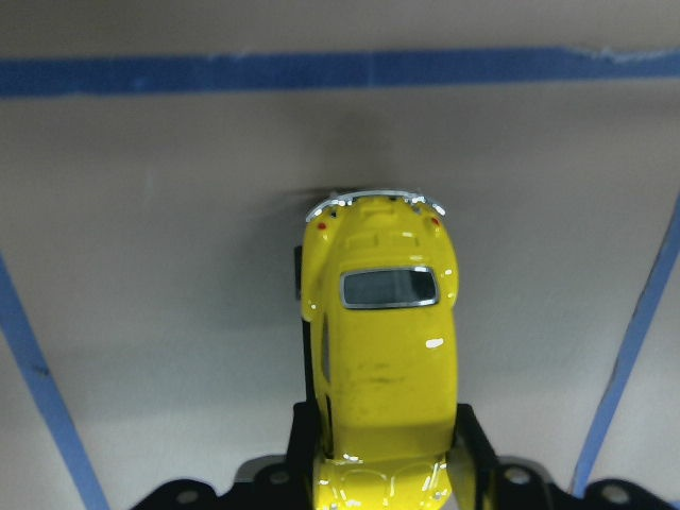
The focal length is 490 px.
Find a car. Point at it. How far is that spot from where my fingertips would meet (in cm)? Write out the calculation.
Where the fingertips would meet: at (381, 433), depth ~ 16.0 cm
Car: at (378, 268), depth ~ 13.0 cm
Forward = object depth - fingertip depth = 13.0 - 16.0 = -3.0 cm
Right of the fingertips ~ -0.3 cm
Down from the fingertips ~ -5.4 cm
Straight-line distance = sqrt(forward**2 + right**2 + down**2) = sqrt((-3.0)**2 + (-0.3)**2 + (-5.4)**2) = 6.2 cm
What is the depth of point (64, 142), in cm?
14.9
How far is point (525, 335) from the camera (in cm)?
21.1
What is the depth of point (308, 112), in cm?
15.3
